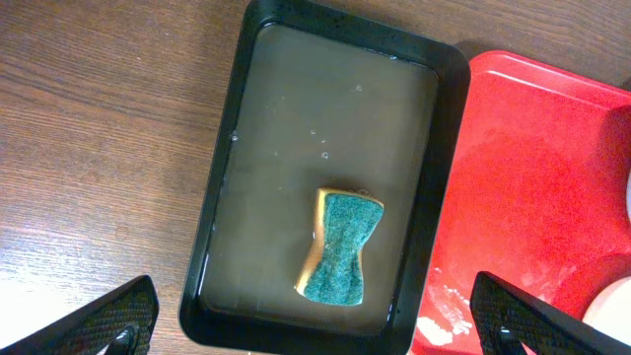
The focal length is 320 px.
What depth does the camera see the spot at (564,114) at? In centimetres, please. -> 32.1 centimetres
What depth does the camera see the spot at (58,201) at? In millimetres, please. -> 253 millimetres
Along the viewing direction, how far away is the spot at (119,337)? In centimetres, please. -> 7.9 centimetres
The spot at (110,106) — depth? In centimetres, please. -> 25.8 centimetres
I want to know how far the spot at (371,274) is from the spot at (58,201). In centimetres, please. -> 26.9 centimetres
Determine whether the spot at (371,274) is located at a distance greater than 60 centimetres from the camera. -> no
